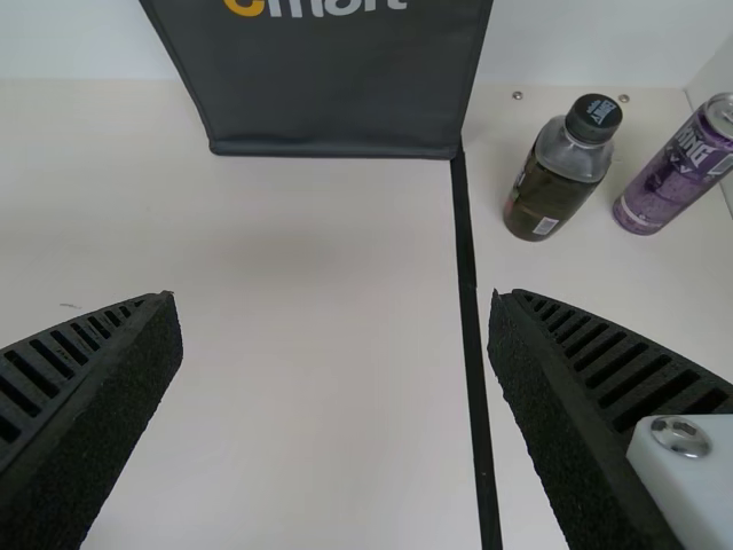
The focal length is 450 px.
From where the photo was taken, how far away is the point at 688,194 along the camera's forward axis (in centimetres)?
42.2

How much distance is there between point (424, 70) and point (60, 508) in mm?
448

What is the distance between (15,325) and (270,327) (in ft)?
0.85

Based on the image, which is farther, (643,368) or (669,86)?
(669,86)

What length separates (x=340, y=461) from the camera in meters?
0.40

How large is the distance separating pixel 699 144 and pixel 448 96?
229 mm

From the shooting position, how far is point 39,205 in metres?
0.51

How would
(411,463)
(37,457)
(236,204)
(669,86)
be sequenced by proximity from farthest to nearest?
(669,86) > (236,204) > (411,463) > (37,457)

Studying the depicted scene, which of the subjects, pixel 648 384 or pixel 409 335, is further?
pixel 409 335

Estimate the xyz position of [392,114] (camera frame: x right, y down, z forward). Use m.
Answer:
(0.027, -0.174, 0.488)

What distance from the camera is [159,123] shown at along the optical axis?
0.56 m

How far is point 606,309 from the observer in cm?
46.3

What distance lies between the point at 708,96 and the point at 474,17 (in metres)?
0.38

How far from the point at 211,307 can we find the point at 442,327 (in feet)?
0.77

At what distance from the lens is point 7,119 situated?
1.835 feet

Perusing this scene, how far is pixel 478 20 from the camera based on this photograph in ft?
1.27

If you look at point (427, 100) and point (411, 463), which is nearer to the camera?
point (411, 463)

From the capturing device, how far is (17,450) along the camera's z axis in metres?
0.06

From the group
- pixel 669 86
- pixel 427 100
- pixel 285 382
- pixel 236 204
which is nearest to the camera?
pixel 285 382

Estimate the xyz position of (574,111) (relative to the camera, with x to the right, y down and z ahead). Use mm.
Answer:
(166, -130, 357)

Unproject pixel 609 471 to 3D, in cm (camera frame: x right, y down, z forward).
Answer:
(3.4, 2.7, 6.2)

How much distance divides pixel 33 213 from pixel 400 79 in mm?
433

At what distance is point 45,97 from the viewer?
57.5 cm
